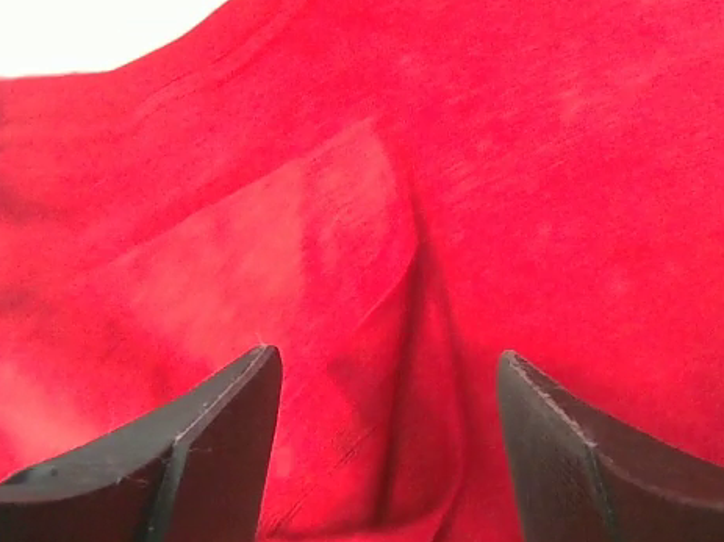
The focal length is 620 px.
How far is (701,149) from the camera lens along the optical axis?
0.16 meters

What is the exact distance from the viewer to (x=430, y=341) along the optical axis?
0.17m

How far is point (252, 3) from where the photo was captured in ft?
0.66

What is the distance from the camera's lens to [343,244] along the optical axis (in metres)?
0.18

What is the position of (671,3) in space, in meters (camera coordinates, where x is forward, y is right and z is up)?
(0.161, 0.083, 0.072)

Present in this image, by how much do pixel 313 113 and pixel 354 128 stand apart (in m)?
0.01

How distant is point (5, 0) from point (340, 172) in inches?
6.07

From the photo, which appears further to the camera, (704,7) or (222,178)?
(222,178)

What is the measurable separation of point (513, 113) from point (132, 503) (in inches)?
5.66

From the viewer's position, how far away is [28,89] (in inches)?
8.82

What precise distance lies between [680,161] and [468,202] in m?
0.06

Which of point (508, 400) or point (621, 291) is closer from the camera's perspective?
point (508, 400)

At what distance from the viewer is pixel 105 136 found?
211 mm

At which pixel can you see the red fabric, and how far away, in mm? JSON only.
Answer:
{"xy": [559, 142], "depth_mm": 168}

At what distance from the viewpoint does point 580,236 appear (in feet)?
0.54

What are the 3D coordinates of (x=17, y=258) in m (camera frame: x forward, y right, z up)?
(0.213, -0.117, 0.004)

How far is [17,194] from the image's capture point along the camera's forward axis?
21.8 cm
